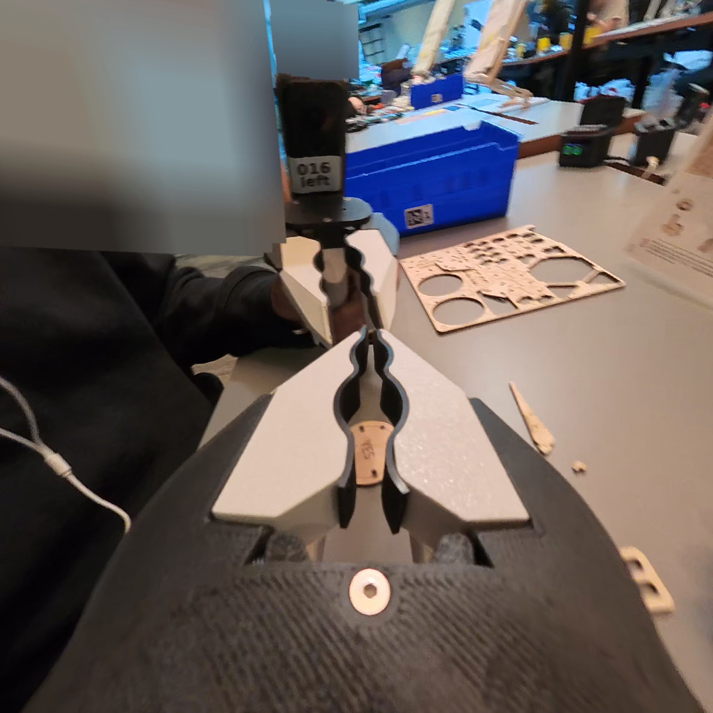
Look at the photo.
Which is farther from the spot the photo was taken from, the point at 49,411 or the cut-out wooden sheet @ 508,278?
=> I'd go with the cut-out wooden sheet @ 508,278.
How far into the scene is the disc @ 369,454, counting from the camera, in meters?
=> That's 0.236 meters.
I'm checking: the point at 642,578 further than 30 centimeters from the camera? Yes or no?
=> No.
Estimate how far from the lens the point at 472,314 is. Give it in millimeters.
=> Roughly 334 millimeters.
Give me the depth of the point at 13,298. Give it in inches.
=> Looks like 9.3 inches.
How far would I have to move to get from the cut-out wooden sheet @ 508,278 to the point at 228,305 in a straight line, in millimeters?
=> About 310 millimeters apart.
